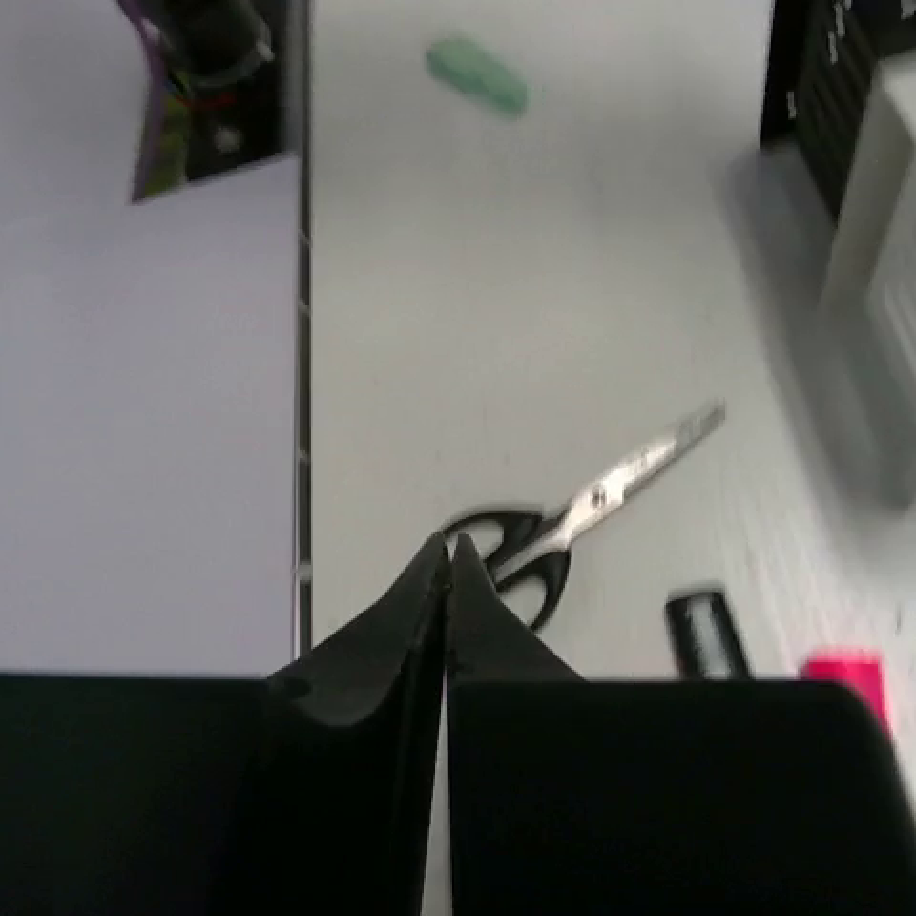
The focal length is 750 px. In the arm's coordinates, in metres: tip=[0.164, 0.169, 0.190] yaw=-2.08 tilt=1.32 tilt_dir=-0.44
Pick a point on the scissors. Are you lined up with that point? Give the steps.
Scissors: at (592, 520)
Spot straight below the gripper: (572, 683)
Offset right in the picture ~ 0.012 m
Offset up in the picture ~ 0.071 m
Picture right, in the arm's axes = (cos(yaw), sin(yaw)) = (cos(-2.08), sin(-2.08)) = (-0.487, -0.873)
Picture up, in the arm's axes = (-sin(yaw), cos(yaw)) = (0.873, -0.487)
Move = offset right * picture right + offset up * picture up = 0.012 * (-0.487, -0.873) + 0.071 * (0.873, -0.487) = (0.056, -0.045) m
Goal = tip + move = (0.164, 0.169) + (0.056, -0.045) = (0.220, 0.124) m
Distance to move = sqrt(0.056**2 + (-0.045)**2) = 0.072 m
Lined up (within 0.02 m)? 0.072 >= 0.02, so no
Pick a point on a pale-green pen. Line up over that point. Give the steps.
Pale-green pen: at (478, 77)
Spot straight below the gripper: (572, 683)
Offset right in the picture ~ -0.041 m
Offset up in the picture ~ 0.354 m
Picture right, in the arm's axes = (cos(yaw), sin(yaw)) = (cos(-2.08), sin(-2.08)) = (-0.487, -0.873)
Picture up, in the arm's axes = (-sin(yaw), cos(yaw)) = (0.873, -0.487)
Move = offset right * picture right + offset up * picture up = -0.041 * (-0.487, -0.873) + 0.354 * (0.873, -0.487) = (0.329, -0.137) m
Goal = tip + move = (0.164, 0.169) + (0.329, -0.137) = (0.493, 0.032) m
Distance to move = sqrt(0.329**2 + (-0.137)**2) = 0.356 m
Lined up already (within 0.02 m)? 0.356 >= 0.02, so no
